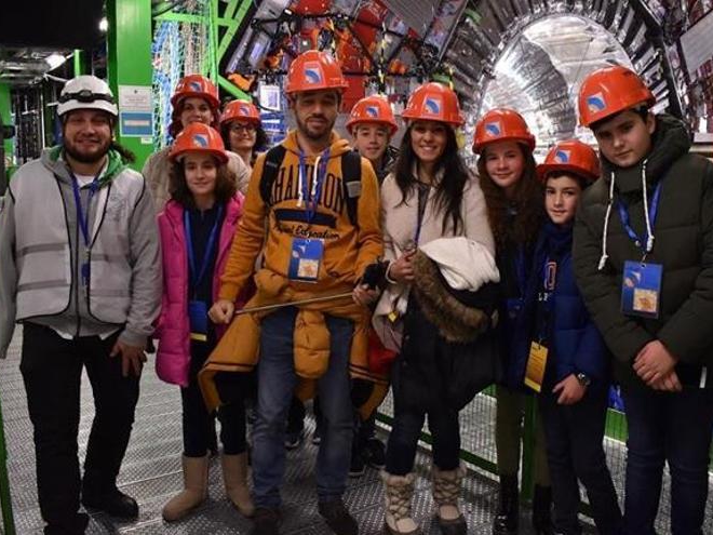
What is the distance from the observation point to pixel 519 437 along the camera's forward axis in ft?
7.79

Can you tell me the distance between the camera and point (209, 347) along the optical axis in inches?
96.4

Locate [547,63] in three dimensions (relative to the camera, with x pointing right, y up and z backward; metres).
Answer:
(1.16, 1.24, -4.28)

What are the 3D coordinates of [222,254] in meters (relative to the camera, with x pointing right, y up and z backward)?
(-0.46, 0.04, -2.44)

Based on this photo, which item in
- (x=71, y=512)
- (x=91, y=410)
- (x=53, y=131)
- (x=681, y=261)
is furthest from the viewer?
(x=53, y=131)

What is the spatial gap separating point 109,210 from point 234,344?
57 centimetres

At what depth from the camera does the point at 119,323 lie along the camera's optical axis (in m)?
2.25

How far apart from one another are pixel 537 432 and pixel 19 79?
11.5 meters

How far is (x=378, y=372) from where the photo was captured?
235 cm

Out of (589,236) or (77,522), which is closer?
(589,236)

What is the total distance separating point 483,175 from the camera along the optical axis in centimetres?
226

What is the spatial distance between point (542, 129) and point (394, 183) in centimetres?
243

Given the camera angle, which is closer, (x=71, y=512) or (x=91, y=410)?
(x=71, y=512)

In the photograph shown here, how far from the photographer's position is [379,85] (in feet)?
18.5

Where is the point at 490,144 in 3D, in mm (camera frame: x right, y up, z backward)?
(423, 387, -2217)

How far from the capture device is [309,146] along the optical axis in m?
2.30

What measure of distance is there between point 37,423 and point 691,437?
1.88m

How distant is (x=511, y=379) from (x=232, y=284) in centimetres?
95

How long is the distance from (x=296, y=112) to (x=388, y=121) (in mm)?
713

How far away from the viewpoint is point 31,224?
7.07 feet

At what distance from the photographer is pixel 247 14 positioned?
6.76 metres

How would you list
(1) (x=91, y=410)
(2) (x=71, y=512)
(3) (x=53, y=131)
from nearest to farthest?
1. (2) (x=71, y=512)
2. (1) (x=91, y=410)
3. (3) (x=53, y=131)
